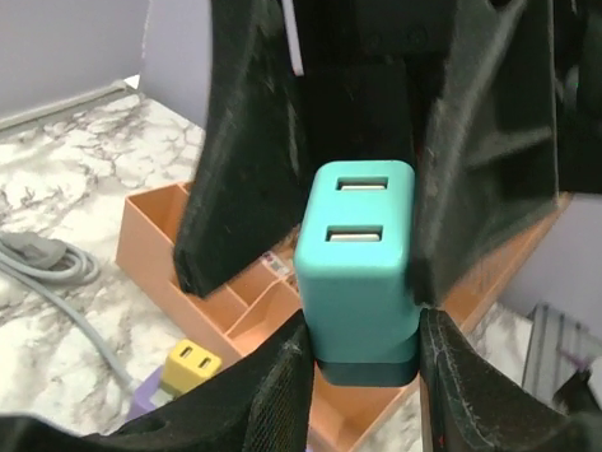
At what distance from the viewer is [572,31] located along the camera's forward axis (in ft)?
0.770

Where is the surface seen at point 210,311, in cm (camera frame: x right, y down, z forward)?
(-8.8, 8.7, 57.5)

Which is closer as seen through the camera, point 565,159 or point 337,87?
point 337,87

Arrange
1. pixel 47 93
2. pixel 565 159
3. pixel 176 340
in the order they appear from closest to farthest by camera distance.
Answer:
pixel 565 159, pixel 176 340, pixel 47 93

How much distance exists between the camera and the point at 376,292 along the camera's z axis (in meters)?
0.116

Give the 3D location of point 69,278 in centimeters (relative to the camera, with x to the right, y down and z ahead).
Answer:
(-21.8, 5.1, 57.1)

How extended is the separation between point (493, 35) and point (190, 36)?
83.4 cm

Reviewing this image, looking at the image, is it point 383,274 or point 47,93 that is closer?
point 383,274

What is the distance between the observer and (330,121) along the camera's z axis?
0.640 feet

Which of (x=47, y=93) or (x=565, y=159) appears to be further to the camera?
(x=47, y=93)

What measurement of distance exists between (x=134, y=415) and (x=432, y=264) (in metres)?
0.437

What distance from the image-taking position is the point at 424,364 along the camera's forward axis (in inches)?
4.71

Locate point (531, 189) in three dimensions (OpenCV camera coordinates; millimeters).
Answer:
(70, -11, 160)

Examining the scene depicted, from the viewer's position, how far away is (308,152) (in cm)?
19.9

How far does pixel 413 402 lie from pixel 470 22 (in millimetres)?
531

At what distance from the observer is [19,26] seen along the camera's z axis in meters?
0.726

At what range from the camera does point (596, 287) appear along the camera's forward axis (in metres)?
0.763

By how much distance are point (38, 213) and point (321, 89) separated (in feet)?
1.779

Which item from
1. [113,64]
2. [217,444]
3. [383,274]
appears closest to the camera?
[217,444]

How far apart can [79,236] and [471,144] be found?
0.585m

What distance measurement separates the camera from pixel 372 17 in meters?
0.178

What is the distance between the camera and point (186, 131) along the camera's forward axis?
0.875 m

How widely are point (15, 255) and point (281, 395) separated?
1.777 feet
